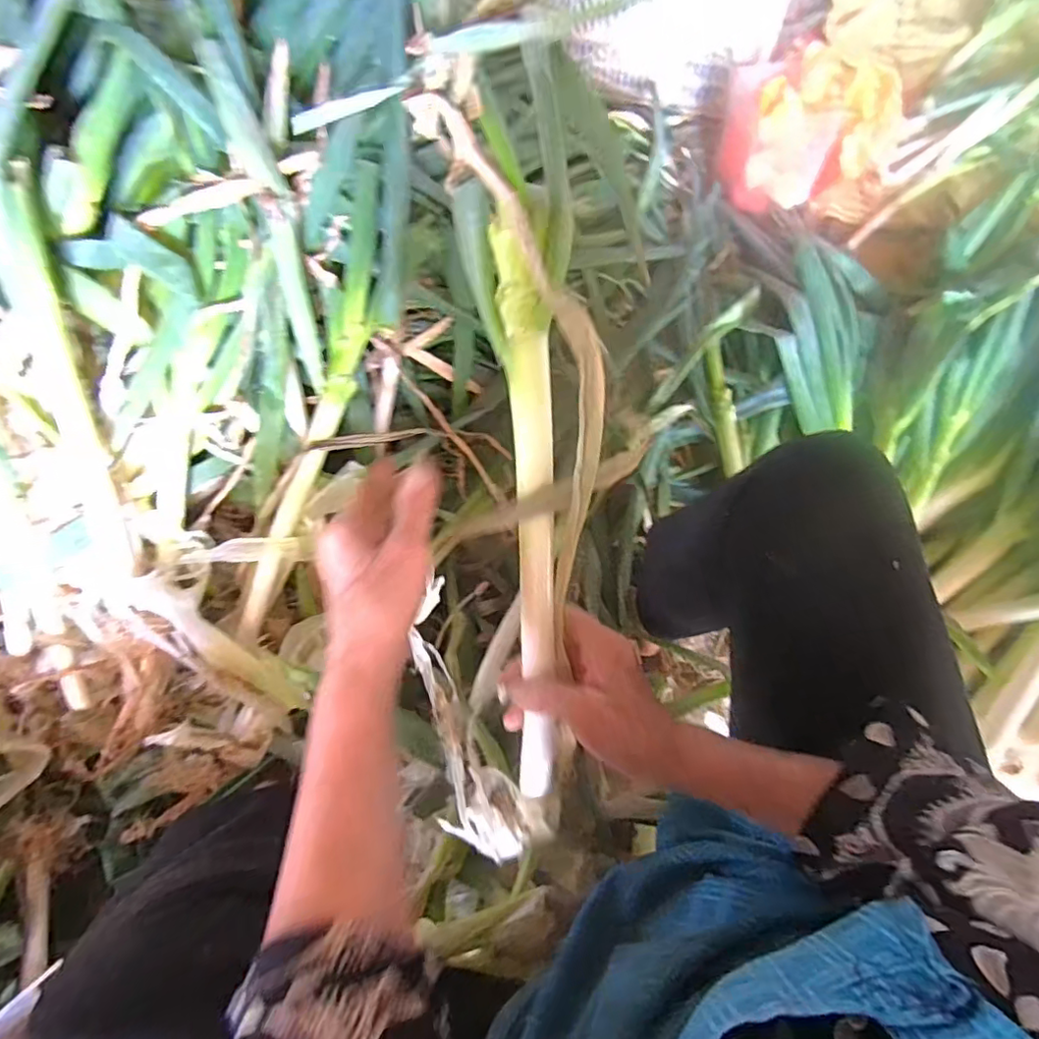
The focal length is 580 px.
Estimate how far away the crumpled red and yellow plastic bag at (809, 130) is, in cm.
93.4
